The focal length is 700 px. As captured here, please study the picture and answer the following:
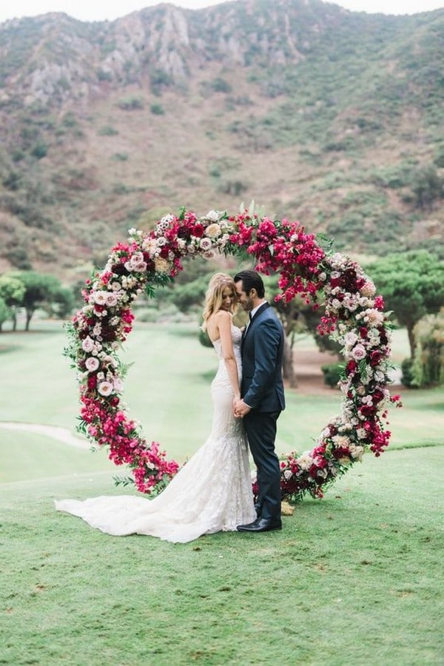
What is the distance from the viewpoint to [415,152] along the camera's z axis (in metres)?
79.2

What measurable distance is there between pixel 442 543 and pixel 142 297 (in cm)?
5796

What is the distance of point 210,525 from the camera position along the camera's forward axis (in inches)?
243

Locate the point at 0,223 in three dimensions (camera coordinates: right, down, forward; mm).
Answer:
(-24157, -11978, 76438)

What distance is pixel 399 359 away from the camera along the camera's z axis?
35.0 m

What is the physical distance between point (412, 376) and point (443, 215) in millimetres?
46409

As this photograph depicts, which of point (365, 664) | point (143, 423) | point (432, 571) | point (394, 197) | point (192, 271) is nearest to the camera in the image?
point (365, 664)

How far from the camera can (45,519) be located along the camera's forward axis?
6.65 metres

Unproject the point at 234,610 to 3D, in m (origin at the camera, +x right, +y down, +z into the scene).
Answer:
(0.08, 1.76, 4.46)

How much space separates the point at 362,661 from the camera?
3.75 m

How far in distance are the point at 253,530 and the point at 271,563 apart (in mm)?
858

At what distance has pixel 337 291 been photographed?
22.7 feet

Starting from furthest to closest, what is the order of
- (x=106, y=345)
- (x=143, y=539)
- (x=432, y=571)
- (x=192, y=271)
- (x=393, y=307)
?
(x=192, y=271) > (x=393, y=307) > (x=106, y=345) > (x=143, y=539) > (x=432, y=571)

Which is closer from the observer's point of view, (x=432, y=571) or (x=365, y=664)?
(x=365, y=664)

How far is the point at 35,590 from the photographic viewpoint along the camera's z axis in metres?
4.83

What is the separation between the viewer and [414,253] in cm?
2989

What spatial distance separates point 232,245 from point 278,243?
49 cm

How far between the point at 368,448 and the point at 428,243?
58001 mm

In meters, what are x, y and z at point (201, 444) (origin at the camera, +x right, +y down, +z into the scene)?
(-0.45, 2.49, 15.66)

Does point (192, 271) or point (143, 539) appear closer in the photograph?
point (143, 539)

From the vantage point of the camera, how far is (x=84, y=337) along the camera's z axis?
7.14m

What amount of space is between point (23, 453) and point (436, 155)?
69.3 meters
